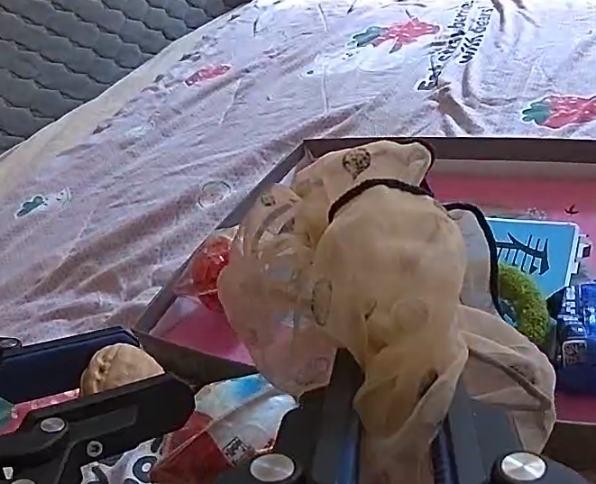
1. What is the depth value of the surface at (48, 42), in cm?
approximately 83.7 centimetres
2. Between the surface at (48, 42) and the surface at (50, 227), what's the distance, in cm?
approximately 48.0 centimetres
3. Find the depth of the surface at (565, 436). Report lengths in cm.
approximately 18.9 centimetres
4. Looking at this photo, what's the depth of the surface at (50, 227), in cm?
approximately 52.6 centimetres
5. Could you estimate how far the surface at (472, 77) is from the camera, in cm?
approximately 51.3 centimetres
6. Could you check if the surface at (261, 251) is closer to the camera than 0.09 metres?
no
